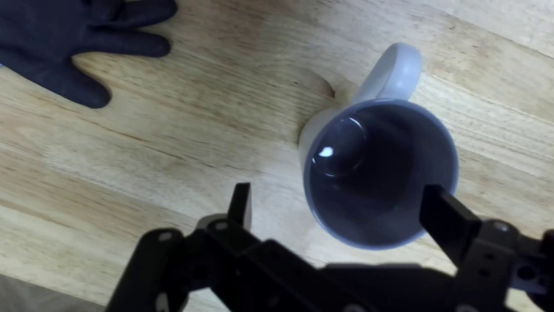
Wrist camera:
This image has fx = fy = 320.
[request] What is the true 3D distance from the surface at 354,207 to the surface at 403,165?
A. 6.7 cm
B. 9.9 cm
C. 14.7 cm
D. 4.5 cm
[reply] D. 4.5 cm
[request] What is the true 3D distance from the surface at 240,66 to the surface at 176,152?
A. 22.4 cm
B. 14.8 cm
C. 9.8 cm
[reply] C. 9.8 cm
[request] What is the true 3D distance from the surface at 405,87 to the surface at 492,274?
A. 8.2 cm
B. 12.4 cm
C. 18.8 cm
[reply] B. 12.4 cm
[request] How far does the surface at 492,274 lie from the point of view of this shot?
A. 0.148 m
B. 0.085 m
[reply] B. 0.085 m
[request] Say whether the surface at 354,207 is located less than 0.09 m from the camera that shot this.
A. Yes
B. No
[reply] B. No
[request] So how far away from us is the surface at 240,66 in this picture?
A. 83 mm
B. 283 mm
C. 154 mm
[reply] B. 283 mm
